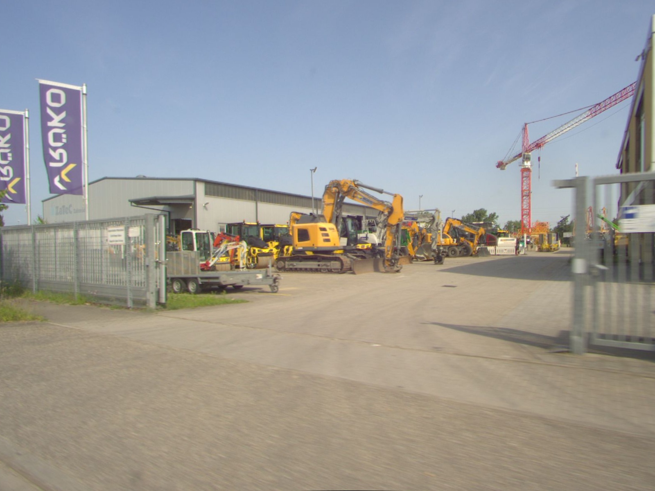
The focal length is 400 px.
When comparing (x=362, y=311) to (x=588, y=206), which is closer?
(x=588, y=206)

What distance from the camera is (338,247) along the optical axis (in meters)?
21.0

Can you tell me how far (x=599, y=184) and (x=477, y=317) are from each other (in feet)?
12.6

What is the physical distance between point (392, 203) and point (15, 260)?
14955mm

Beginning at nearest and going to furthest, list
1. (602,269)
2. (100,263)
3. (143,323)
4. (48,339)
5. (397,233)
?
(602,269) < (48,339) < (143,323) < (100,263) < (397,233)

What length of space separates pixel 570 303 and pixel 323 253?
13.9 metres

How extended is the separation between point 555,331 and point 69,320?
9067 millimetres

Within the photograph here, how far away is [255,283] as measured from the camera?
40.0ft

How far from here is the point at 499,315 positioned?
309 inches

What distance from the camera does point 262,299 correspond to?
10.9 meters

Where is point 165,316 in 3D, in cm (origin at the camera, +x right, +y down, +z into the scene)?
(-335, 142, 851)

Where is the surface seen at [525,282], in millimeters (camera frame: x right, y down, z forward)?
(7433, 1342, 14648)

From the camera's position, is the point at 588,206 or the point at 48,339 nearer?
the point at 588,206

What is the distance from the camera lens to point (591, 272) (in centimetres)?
468

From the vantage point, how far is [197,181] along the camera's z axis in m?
41.2

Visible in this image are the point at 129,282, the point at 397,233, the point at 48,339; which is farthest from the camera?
the point at 397,233

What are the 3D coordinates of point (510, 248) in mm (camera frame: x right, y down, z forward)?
(20995, 300, 45014)

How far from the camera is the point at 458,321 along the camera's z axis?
7.37 meters

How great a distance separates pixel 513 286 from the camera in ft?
44.8

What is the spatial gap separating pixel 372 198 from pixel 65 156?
12821 millimetres

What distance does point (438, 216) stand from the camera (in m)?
25.6

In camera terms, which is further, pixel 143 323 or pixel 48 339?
pixel 143 323

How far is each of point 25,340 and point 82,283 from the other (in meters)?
4.76
